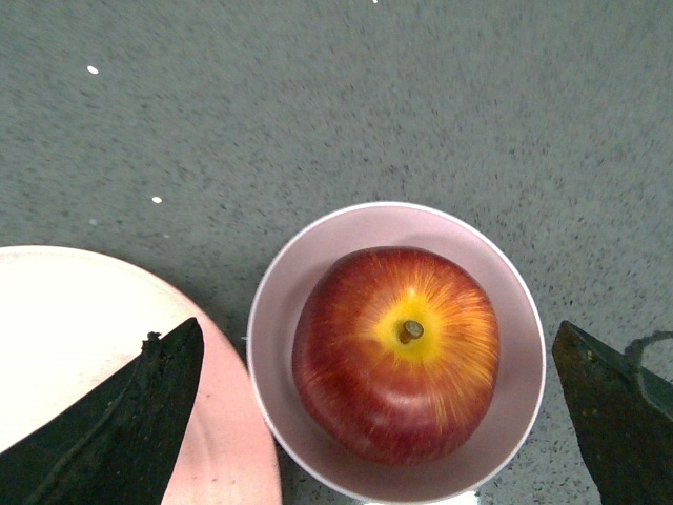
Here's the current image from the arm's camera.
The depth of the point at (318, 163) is 10 inches.
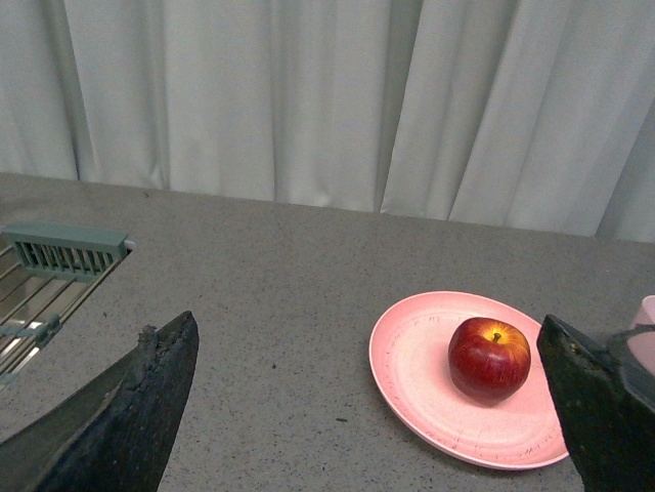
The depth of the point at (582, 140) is 26 inches.
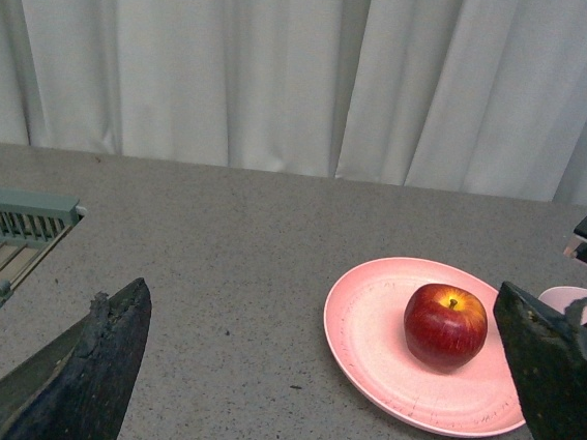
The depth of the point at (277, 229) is 24 inches.
